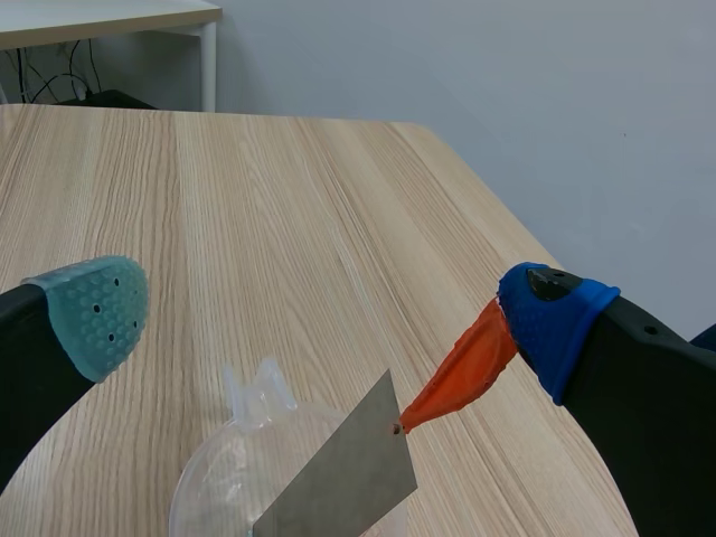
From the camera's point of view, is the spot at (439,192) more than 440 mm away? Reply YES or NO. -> YES
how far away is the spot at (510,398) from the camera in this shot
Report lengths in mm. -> 354
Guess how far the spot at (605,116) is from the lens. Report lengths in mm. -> 800
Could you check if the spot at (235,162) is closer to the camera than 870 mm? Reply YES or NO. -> YES
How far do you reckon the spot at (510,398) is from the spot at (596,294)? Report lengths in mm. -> 297
